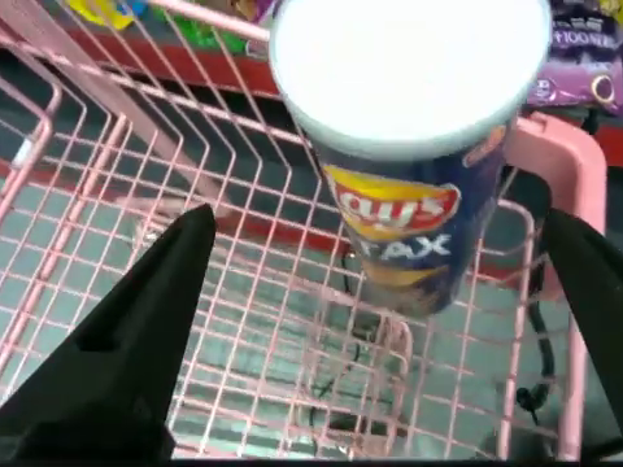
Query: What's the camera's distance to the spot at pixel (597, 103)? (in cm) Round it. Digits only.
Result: 41
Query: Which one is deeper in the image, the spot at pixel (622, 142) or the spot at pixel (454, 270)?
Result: spot at pixel (622, 142)
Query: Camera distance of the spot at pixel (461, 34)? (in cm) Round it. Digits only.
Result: 11
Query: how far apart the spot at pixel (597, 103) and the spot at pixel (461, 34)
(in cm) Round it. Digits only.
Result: 41
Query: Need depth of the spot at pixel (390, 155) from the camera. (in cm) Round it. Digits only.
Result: 10
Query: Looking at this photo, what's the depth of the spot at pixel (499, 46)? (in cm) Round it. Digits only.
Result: 10
